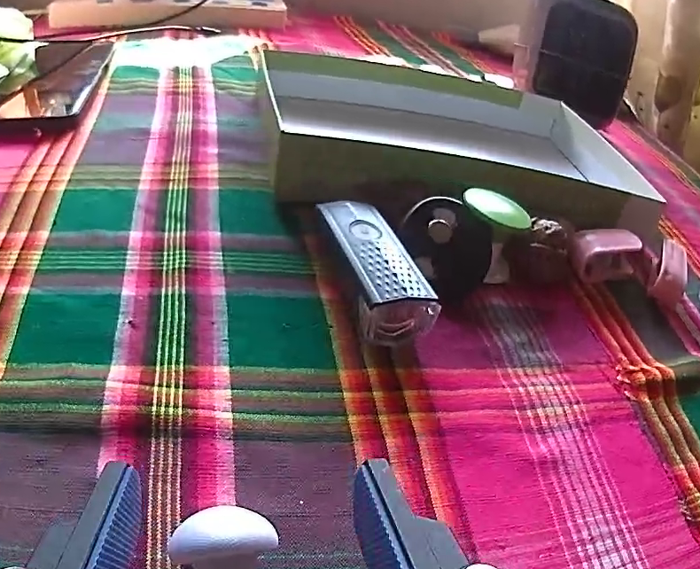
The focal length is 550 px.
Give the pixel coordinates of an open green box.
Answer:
(434,136)

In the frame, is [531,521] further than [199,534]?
Yes

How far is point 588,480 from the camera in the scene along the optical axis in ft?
0.554

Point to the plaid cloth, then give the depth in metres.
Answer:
(106,371), 0.159 metres

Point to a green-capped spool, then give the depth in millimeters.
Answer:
(498, 216), 227 millimeters

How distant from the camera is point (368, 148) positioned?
0.244 metres

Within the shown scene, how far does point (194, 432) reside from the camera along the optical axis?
0.149m

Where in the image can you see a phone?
(44, 92)

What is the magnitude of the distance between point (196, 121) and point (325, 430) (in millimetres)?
221

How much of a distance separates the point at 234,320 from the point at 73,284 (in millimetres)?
64

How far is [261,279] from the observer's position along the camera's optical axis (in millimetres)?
211

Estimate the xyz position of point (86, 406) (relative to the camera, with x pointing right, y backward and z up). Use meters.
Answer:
(-0.077, -0.145, -0.036)

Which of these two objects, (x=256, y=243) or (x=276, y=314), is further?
(x=256, y=243)

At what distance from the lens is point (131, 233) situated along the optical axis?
21.8 centimetres

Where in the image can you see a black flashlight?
(381,283)

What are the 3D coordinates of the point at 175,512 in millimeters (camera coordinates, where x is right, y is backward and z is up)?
(-45, -130, -60)

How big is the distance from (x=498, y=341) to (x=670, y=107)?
57.8cm

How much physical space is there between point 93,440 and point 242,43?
0.423m

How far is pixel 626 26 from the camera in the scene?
0.423 metres

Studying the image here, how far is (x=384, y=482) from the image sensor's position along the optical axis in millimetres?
102

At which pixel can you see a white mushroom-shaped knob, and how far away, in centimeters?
(223,550), 10.5 centimeters

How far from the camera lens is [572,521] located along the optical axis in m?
0.154

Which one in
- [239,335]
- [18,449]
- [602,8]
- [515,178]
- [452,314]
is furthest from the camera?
[602,8]
